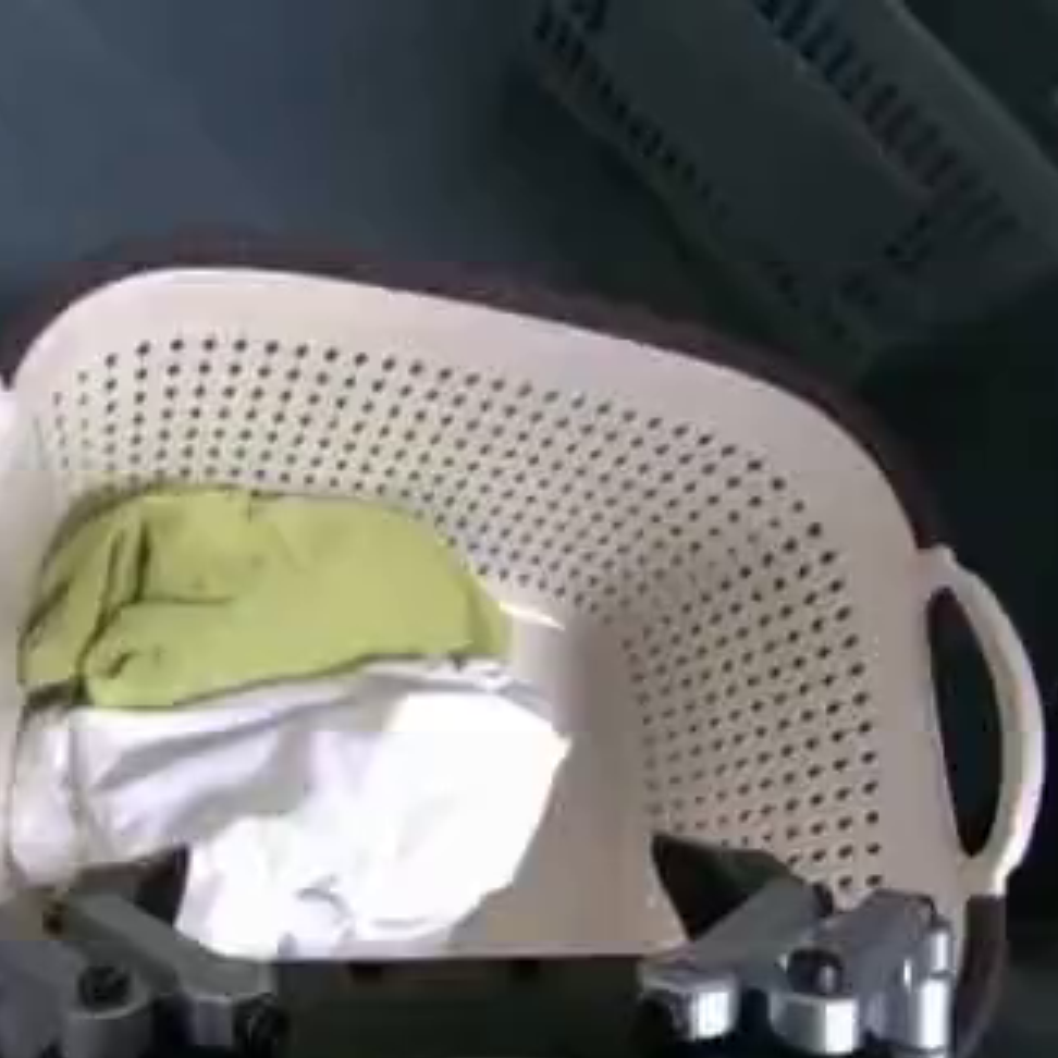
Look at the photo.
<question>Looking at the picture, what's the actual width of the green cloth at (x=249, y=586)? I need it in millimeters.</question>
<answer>About 87 mm, judging by the image.</answer>
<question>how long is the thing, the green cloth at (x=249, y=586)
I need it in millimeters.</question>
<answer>That's around 208 mm.</answer>
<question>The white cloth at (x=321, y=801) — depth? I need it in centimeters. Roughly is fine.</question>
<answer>About 41 cm from the camera.</answer>
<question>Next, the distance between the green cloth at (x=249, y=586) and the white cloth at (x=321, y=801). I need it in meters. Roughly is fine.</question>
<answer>I'd say 0.10 m.</answer>
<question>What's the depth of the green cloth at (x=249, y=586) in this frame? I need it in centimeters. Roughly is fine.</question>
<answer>I'd say 46 cm.</answer>
